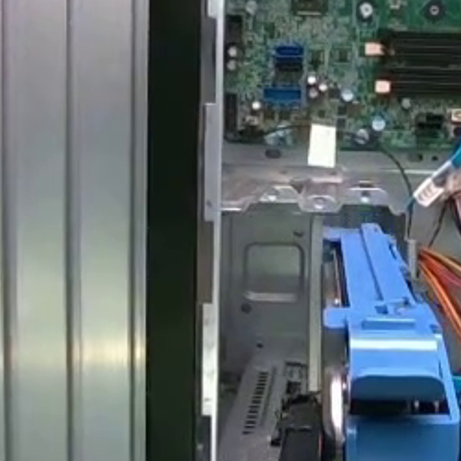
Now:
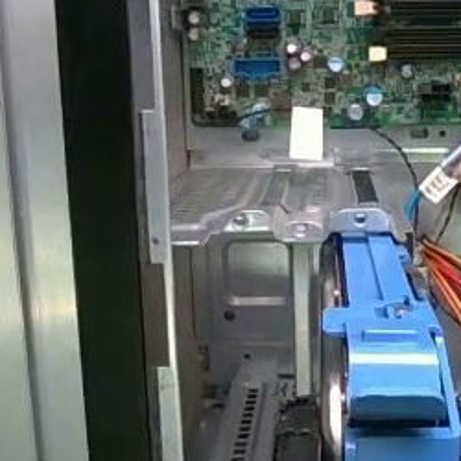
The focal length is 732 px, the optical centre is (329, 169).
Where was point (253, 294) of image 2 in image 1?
[268, 290]
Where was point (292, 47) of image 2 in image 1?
[312, 79]
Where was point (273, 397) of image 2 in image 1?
[281, 378]
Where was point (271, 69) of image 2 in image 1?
[294, 97]
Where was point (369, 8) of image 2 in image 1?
[377, 49]
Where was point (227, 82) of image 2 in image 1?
[257, 105]
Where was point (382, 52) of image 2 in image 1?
[386, 86]
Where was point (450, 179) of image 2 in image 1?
[439, 189]
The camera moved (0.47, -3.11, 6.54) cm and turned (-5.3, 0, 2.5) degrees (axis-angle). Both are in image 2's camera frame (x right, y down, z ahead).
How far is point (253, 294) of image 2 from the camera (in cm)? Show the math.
In image 1: (268, 290)
Lens distortion: small
Corrected for the turn = (268, 290) rotated by (5.3, 0, -2.5) degrees = (272, 224)
Parallax in y = 224 - 294 = -70 px
Pixels from centre = 224 - 169 = 55 px
Depth = (focal length * move down - pixels from centre * move ahead) / parallax = (732 * (-3.11) - 55 * 6.54) / (-70) = (-2276.52 - 359.7) / (-70) = -2636.22 / (-70) = 37.7 cm
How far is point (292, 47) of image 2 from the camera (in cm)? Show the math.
In image 1: (312, 79)
Lens distortion: small
Corrected for the turn = (312, 79) rotated by (5.3, 0, -2.5) degrees = (306, 10)
Parallax in y = 10 - 47 = -37 px
Pixels from centre = 10 - 169 = -159 px
Depth = (focal length * move down - pixels from centre * move ahead) / parallax = (732 * (-3.11) - (-159) * 6.54) / (-37) = (-2276.52 - (-1039.86)) / (-37) = -1236.66 / (-37) = 33.4 cm
